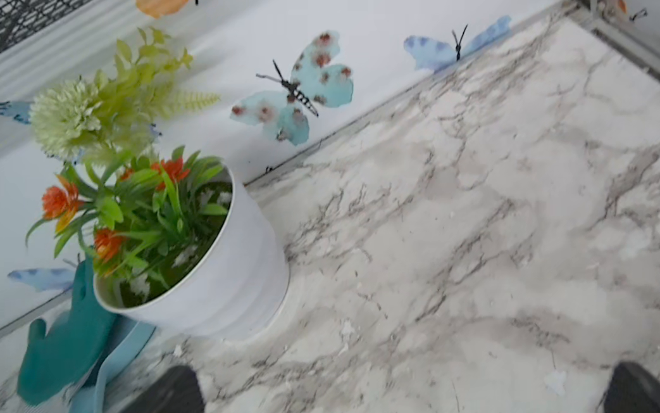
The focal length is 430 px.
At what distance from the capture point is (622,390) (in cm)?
9.0

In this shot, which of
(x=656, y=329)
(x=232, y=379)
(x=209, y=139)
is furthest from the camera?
(x=209, y=139)

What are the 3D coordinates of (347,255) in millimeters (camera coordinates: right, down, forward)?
(20, 42, 417)

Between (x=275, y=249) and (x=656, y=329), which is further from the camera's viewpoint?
(x=275, y=249)

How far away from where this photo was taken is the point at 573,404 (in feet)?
0.88

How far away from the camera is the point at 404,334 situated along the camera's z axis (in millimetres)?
350

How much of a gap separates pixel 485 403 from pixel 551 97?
27.2 cm

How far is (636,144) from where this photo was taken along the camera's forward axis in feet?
1.07

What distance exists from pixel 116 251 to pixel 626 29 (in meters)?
0.55

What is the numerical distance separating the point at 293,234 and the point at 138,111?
0.18 meters

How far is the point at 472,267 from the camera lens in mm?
349

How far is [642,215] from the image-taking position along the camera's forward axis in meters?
0.30

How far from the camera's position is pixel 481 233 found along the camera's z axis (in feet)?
1.18

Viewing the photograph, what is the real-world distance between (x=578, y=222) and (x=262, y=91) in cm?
35.3

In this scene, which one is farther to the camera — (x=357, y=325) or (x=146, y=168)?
(x=357, y=325)

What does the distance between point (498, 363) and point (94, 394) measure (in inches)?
13.57

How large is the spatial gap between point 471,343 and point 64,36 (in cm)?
44.1

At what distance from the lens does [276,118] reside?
0.52m

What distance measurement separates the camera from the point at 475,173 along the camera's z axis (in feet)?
1.29

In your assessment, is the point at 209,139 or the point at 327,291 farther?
the point at 209,139

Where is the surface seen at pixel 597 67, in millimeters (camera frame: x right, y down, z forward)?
(270, -129, 382)

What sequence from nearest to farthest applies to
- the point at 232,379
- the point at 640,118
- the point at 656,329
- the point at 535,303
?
the point at 656,329 → the point at 535,303 → the point at 640,118 → the point at 232,379

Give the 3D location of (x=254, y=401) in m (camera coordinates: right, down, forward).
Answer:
(-0.058, 0.147, 0.387)
